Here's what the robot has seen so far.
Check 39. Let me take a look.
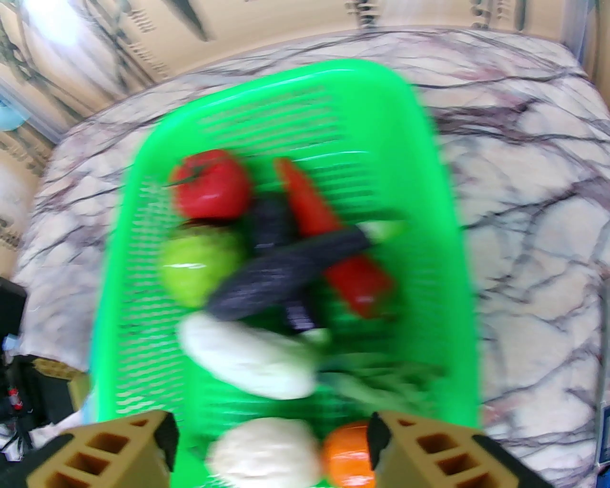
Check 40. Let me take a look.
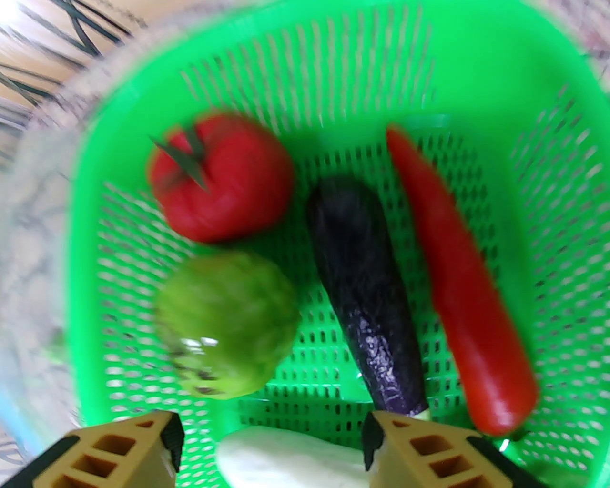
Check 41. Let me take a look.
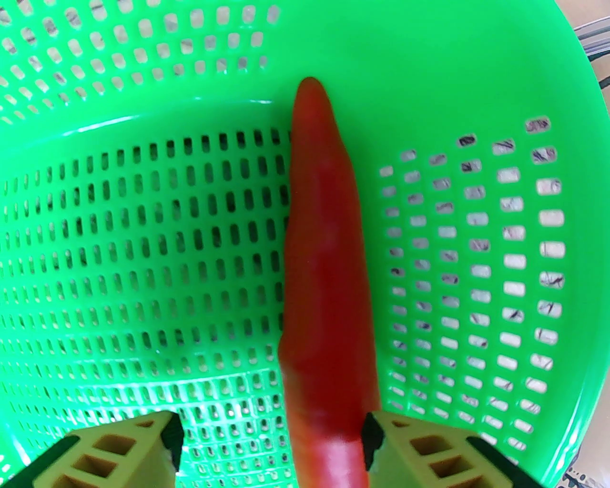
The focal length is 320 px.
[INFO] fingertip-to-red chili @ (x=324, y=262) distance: 47 millimetres
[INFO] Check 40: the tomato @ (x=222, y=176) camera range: 150 millimetres
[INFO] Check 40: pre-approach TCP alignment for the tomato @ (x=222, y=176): 27 millimetres to the left; 46 millimetres up
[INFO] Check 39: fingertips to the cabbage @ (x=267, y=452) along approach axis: 39 millimetres
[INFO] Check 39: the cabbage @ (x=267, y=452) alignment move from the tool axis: 7 millimetres to the left; 117 millimetres down
